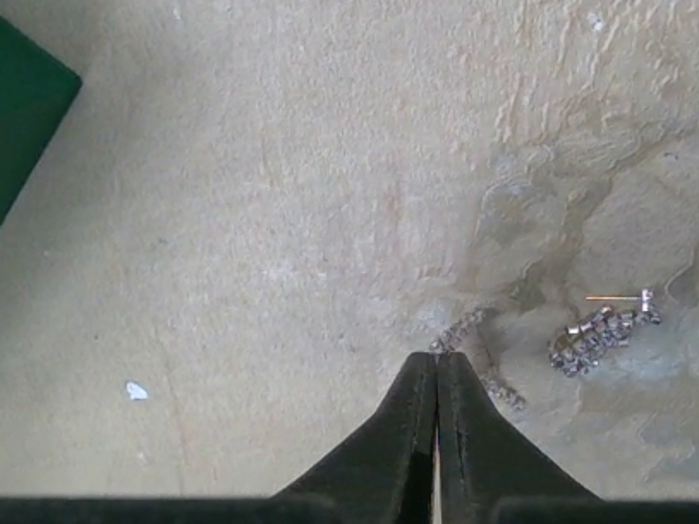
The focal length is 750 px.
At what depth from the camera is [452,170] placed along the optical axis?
0.15 metres

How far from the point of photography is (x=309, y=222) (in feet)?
0.54

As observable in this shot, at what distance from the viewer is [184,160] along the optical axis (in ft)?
0.54

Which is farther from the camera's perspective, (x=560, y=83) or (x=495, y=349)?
(x=495, y=349)

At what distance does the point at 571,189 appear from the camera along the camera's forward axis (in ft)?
0.48

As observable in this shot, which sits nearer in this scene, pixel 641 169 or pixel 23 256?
pixel 641 169

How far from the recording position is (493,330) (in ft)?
0.54

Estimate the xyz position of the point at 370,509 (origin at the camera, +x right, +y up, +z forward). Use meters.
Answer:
(0.002, -0.025, 0.075)

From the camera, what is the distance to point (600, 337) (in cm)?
15.8

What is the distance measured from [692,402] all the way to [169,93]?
131mm

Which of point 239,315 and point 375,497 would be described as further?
point 239,315

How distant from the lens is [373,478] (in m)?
0.08

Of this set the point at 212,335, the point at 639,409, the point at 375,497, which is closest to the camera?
the point at 375,497

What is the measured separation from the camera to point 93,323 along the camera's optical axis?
0.19m

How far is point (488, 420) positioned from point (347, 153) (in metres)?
0.07

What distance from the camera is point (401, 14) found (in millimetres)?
141

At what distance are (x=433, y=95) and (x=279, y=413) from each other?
0.291ft

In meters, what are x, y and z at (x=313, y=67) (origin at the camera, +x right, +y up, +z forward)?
(-0.007, 0.038, 0.150)

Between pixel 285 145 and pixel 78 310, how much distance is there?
0.232 feet

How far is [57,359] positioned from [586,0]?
15.2 centimetres

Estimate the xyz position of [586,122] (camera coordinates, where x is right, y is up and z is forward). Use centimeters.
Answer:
(4.6, 2.7, 14.0)

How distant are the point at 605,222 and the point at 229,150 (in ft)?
0.26

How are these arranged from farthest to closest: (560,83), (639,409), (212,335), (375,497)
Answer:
(212,335)
(639,409)
(560,83)
(375,497)
